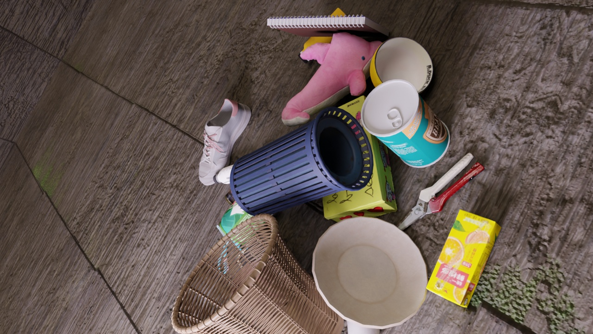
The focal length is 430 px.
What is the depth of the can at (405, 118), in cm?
72.8
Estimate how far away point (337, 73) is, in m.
0.812
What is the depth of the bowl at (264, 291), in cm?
84.4
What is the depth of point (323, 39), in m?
0.995
